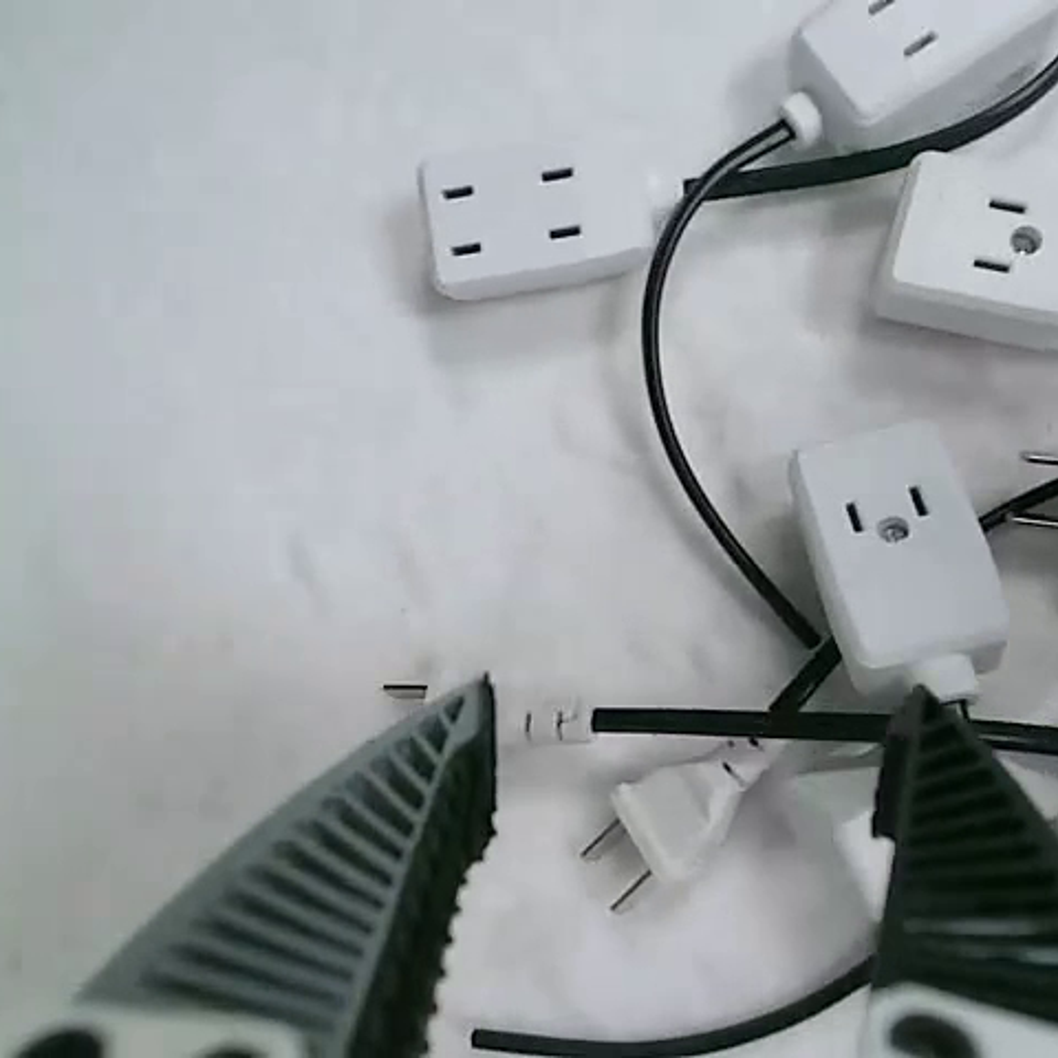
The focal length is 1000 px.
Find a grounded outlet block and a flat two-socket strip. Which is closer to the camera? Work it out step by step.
Grounded outlet block: at (895, 545), depth ≈ 17.7 cm
Flat two-socket strip: at (530, 221), depth ≈ 20.1 cm
Comparison: 17.7 < 20.1
Closer to the camera: grounded outlet block
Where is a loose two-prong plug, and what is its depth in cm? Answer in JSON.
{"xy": [673, 821], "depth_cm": 19.0}
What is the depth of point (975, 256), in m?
0.19
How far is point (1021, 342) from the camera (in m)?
0.19
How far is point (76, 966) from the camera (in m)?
0.23
